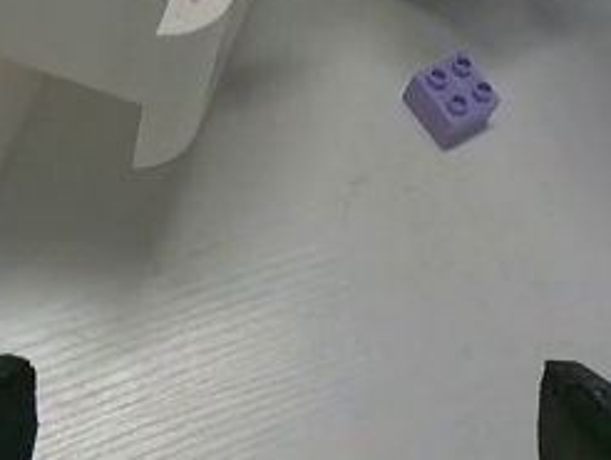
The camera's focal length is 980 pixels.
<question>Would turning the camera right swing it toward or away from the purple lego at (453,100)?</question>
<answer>toward</answer>
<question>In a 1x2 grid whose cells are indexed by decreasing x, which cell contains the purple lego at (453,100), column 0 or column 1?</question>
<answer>column 0</answer>
